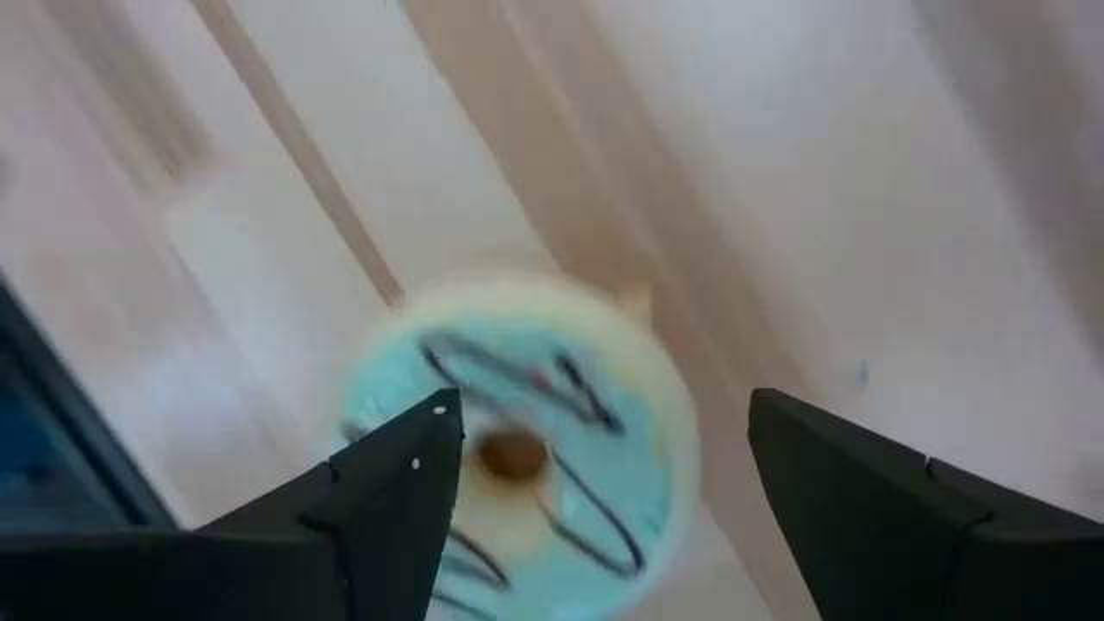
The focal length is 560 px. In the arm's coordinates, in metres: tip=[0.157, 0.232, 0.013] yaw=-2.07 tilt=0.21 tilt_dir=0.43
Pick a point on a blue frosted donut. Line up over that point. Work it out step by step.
Blue frosted donut: at (516, 457)
Going straight down, the gripper lands at: (608, 409)
Error right in the picture ≈ -0.018 m
Error up in the picture ≈ -0.012 m
Picture right, in the arm's axes = (cos(yaw), sin(yaw)) = (cos(-2.07), sin(-2.07)) = (-0.479, -0.878)
Picture up, in the arm's axes = (-sin(yaw), cos(yaw)) = (0.878, -0.479)
Move = error right × picture right + error up × picture up = -0.018 × (-0.479, -0.878) + (-0.012) × (0.878, -0.479) = (-0.002, 0.022) m
Goal = tip + move = (0.157, 0.232) + (-0.002, 0.022) = (0.155, 0.254) m
Length of the move = √((-0.002)² + 0.022²) = 0.022 m
Already lined up (within 0.02 m)? 0.022 ≥ 0.02, so no
